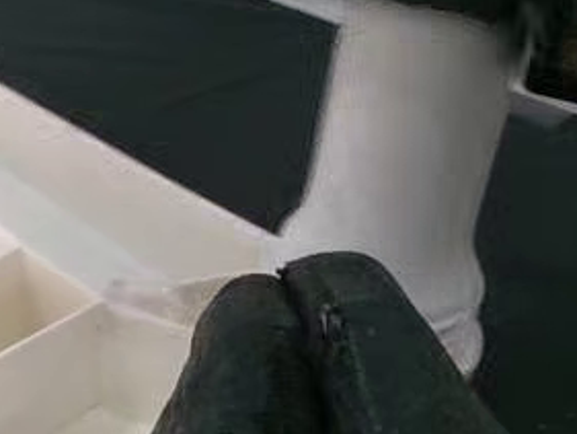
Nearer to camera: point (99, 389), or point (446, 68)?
Point (446, 68)
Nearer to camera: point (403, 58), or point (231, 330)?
Point (231, 330)
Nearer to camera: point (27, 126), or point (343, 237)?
Point (343, 237)
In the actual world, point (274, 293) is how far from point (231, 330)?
0.9 cm
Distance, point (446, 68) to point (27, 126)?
17.0 cm
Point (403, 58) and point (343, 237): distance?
4.5 cm
